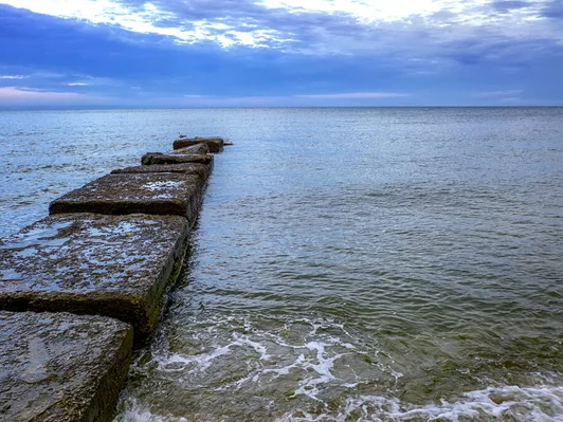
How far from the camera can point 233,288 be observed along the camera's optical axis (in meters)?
5.81

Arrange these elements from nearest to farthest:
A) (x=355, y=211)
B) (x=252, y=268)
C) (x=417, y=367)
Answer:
(x=417, y=367), (x=252, y=268), (x=355, y=211)

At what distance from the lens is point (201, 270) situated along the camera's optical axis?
647 cm

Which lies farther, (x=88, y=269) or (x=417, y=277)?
(x=417, y=277)

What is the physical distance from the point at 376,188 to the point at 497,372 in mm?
8970

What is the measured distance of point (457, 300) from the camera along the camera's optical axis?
17.5ft

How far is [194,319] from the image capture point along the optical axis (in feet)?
16.2

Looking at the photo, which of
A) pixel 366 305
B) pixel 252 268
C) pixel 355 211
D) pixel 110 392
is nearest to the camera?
pixel 110 392

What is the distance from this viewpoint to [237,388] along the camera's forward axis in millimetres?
3700

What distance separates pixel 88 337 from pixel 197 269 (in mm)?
3201

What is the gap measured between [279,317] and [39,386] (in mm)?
2612

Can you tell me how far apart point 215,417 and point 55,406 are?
1162 mm

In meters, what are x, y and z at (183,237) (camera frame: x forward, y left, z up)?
(6.46, 1.33, -0.36)

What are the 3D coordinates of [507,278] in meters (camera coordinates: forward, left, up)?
(5.96, -2.83, -0.85)

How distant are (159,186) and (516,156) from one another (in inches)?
698

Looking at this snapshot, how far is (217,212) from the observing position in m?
10.2

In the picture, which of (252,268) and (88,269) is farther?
(252,268)

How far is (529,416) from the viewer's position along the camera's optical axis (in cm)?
339

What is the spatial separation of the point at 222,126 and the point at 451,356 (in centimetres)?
5489

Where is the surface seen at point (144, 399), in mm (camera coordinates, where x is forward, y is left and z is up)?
(3556, 1024, -1408)

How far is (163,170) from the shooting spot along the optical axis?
439 inches

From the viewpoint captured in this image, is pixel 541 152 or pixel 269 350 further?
pixel 541 152

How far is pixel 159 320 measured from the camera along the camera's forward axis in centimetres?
479
